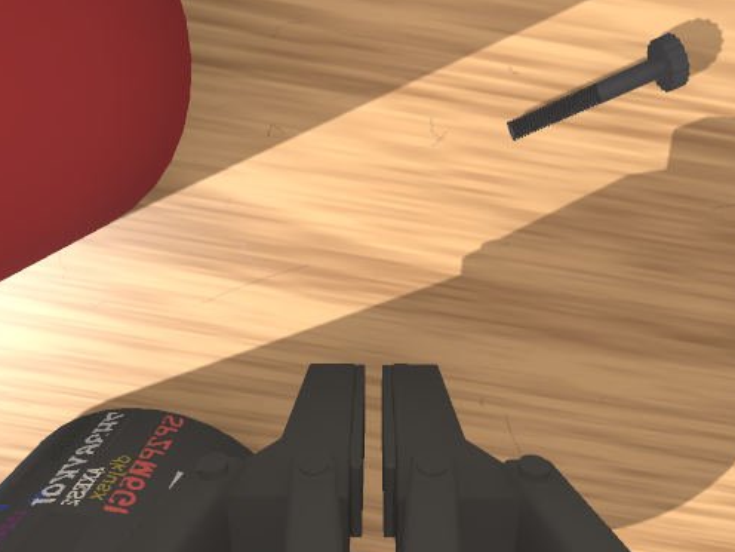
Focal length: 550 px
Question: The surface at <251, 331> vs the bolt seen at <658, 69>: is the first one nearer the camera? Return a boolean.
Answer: False

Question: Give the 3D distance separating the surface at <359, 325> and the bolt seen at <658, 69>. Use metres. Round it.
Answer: 0.08 metres.

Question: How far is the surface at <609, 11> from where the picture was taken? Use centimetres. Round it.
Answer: 10 centimetres.

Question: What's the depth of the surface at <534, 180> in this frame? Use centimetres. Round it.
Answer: 11 centimetres.

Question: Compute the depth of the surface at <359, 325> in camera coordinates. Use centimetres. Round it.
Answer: 12 centimetres.

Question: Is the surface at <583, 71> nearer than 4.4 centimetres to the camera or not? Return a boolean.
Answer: False

